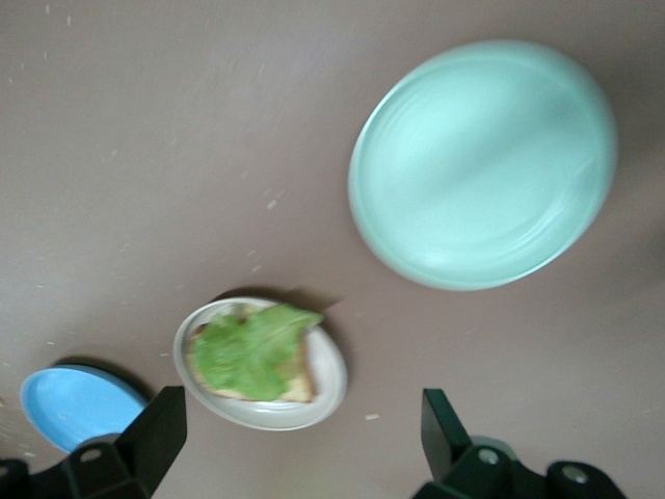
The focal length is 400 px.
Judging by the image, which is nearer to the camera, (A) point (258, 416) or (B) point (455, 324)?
(B) point (455, 324)

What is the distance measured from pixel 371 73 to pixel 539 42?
0.415ft

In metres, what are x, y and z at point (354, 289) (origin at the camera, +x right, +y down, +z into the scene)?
(0.021, 0.040, 0.421)

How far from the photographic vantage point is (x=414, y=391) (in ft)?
1.551

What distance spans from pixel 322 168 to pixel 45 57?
0.271 m

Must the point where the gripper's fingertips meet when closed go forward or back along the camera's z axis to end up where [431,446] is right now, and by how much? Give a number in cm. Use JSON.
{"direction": "back", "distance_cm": 3.0}

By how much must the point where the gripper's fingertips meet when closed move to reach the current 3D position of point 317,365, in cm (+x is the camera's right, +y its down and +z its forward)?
(-1.0, 7.2, 29.9)

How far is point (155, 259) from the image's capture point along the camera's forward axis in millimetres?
445

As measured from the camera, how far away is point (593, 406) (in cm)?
44.1

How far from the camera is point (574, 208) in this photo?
1.080ft

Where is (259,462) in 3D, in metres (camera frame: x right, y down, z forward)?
(-0.111, 0.307, 0.582)

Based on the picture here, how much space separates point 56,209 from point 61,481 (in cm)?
42.6

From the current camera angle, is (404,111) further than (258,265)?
No

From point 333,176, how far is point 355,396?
0.277m

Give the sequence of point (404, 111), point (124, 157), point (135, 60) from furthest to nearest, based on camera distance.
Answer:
1. point (124, 157)
2. point (135, 60)
3. point (404, 111)

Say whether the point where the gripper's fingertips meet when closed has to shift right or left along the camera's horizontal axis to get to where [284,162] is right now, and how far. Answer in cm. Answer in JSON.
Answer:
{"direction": "left", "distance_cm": 3.6}

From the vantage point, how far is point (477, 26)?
0.978 feet

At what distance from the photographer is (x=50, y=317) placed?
0.515m

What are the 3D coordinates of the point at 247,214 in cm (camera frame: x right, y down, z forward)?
(-8.7, -3.6, 40.1)

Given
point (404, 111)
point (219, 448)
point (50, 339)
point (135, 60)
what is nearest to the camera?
point (404, 111)

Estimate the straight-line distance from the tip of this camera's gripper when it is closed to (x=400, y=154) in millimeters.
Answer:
238

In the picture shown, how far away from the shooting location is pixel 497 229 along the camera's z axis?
0.361 m

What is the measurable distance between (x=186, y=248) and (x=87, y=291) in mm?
157

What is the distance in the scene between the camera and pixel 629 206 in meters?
0.339

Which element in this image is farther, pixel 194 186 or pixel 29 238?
pixel 29 238

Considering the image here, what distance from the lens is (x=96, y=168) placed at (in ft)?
1.330

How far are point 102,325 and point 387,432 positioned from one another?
0.387 meters
